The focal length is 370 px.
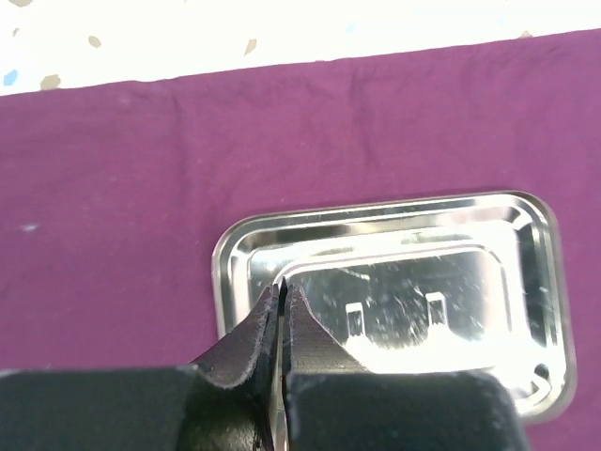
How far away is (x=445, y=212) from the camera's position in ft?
0.862

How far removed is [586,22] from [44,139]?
1.340 feet

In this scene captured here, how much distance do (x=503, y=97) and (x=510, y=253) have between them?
117mm

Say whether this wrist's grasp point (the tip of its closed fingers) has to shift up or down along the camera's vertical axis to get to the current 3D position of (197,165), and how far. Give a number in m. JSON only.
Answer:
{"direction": "up", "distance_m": 0.067}

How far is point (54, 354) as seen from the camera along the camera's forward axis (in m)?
0.239

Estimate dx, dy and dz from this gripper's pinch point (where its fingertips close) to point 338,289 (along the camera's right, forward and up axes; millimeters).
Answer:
(30, 106, -18)

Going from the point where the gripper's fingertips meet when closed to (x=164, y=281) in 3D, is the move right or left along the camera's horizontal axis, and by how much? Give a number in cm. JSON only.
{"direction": "left", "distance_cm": 8.8}

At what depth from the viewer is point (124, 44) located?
25.2cm

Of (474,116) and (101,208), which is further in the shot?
(474,116)

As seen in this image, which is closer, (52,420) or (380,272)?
(52,420)

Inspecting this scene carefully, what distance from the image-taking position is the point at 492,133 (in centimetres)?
27.0

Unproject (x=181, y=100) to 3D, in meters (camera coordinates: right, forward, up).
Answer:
(-0.087, 0.253, 0.089)

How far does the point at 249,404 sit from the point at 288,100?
24.0 cm

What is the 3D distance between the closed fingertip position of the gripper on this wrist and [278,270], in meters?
0.104

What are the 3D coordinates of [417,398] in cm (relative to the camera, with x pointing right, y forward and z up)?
(1.0, 3.2, -1.5)

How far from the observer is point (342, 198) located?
0.845 feet

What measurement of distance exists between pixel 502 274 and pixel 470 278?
2.5cm

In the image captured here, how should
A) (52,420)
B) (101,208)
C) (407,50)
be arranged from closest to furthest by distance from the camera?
(52,420) → (101,208) → (407,50)

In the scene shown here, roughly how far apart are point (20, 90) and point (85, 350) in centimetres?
18.1

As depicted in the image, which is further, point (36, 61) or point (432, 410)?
point (36, 61)

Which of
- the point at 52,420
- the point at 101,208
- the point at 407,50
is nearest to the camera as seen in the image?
the point at 52,420

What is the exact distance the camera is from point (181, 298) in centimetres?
24.6

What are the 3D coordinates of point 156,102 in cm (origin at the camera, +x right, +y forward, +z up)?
(-10.4, 25.1, 8.7)

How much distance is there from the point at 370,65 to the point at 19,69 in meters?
0.242

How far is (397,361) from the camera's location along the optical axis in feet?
0.840

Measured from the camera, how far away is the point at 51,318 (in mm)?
240

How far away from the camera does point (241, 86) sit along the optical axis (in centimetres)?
25.6
